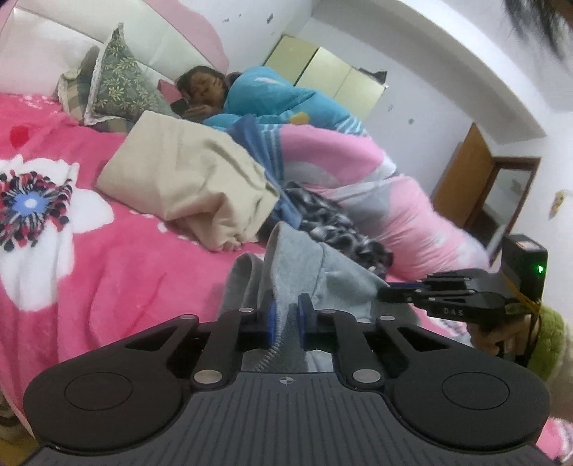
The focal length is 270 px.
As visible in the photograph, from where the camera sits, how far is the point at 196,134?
36.7cm

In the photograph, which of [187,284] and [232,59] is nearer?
[187,284]

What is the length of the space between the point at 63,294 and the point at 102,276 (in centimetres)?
3.6

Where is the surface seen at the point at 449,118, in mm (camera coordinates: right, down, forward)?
(1791, -1308, 2365)

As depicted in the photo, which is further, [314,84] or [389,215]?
[314,84]

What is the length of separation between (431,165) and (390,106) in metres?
0.759

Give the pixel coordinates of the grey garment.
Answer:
[308, 272]

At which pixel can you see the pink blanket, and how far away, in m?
(118, 272), 0.177 m

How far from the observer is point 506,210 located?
9.592 feet

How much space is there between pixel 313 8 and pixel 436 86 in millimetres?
1600

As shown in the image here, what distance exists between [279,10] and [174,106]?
1581 mm

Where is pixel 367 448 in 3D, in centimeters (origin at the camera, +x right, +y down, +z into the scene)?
(1.6, 4.2, 3.9)

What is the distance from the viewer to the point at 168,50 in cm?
79.2

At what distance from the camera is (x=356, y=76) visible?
202.7cm

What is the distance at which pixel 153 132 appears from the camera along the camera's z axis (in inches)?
12.63

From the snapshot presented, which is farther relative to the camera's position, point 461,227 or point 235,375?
point 461,227

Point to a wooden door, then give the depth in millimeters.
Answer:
[462, 183], 2327 millimeters

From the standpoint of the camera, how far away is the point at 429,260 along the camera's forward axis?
78.1cm

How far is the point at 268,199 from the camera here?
0.447m

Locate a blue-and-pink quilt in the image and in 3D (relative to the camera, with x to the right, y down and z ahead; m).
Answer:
(340, 169), at (0.144, -0.184, 0.708)

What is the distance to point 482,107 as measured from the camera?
2237 millimetres

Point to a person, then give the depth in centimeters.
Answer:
(208, 91), 96.4 centimeters
